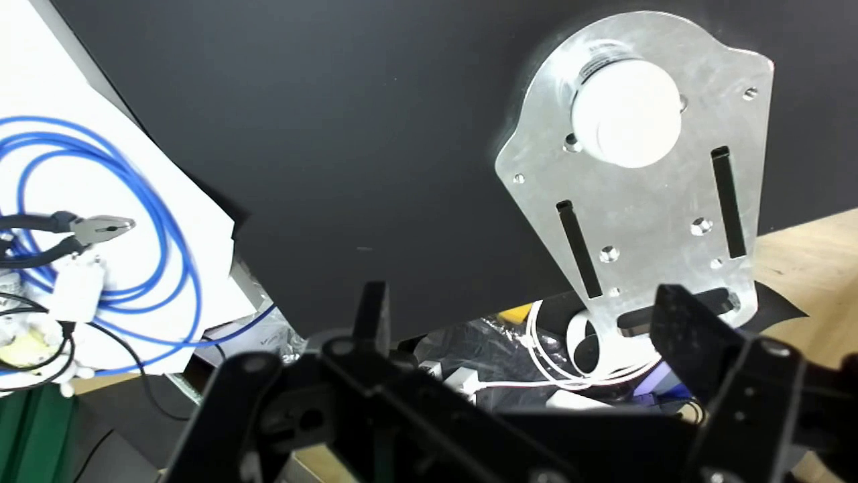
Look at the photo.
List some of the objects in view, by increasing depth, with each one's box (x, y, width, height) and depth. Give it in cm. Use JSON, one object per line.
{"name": "white bottle", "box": [571, 41, 111, 127], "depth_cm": 26.6}
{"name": "silver metal plate", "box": [495, 11, 279, 319], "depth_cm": 38.5}
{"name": "white paper sheet", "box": [0, 0, 255, 374], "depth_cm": 40.2}
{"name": "black pliers", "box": [0, 211, 135, 59], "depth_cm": 47.1}
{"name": "white power adapter", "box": [48, 254, 58, 69], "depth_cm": 49.2}
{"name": "blue cable", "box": [0, 116, 274, 250], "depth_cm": 51.2}
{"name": "white power adapter", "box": [444, 368, 38, 36], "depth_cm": 76.6}

